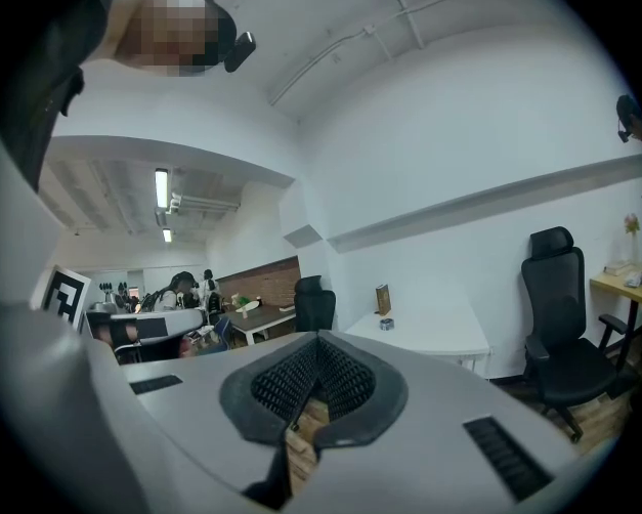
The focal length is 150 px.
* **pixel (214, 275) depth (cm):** 436
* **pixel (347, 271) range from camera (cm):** 146
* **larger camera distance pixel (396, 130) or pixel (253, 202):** pixel (253, 202)
